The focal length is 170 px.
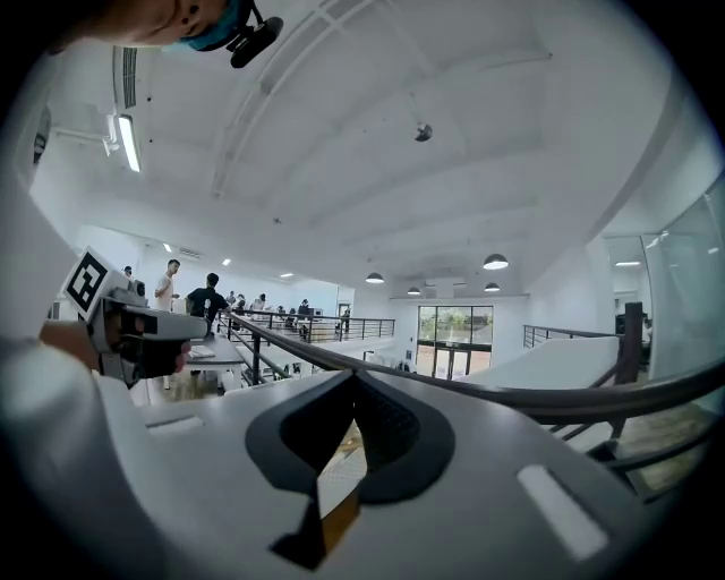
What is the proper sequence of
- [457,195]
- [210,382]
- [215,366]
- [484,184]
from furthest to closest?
[457,195], [484,184], [210,382], [215,366]

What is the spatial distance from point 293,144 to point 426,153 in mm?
2103

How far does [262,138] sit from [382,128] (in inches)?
72.05

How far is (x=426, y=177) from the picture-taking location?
105.27 inches

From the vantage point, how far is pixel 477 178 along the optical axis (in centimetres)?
239.5

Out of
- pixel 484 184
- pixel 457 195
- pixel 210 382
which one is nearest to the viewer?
pixel 210 382

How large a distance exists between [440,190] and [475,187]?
2.258 feet

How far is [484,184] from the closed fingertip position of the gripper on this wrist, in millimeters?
3858

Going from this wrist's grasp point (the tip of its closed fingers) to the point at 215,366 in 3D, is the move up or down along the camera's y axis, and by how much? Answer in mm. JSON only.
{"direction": "down", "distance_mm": 519}

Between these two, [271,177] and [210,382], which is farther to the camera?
[271,177]

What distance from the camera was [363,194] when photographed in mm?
3345

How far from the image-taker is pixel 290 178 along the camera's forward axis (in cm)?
290.0

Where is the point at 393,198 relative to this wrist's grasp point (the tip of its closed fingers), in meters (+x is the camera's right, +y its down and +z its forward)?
(0.764, -1.927, 3.265)

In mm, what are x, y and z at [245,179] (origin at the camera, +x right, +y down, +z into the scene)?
(-2268, -2154, 2735)

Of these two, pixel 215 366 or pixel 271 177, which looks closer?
pixel 215 366

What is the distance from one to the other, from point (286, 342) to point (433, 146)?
3.127 metres

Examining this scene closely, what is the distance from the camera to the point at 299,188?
3207 mm

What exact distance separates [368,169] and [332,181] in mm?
778

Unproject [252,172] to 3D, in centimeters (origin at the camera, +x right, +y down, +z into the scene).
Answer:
(-203.5, -218.7, 261.0)

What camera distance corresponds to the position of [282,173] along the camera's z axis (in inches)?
108.71

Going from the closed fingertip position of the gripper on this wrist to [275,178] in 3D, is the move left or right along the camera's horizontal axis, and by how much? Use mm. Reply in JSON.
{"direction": "left", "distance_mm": 1622}

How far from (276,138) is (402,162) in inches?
81.27

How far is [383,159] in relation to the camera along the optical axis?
2434 millimetres

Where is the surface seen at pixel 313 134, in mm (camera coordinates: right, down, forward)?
(-666, -2266, 1996)

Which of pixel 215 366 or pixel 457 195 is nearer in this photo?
pixel 215 366

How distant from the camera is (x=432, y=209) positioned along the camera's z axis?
136.94 inches

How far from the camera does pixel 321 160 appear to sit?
2.508 metres
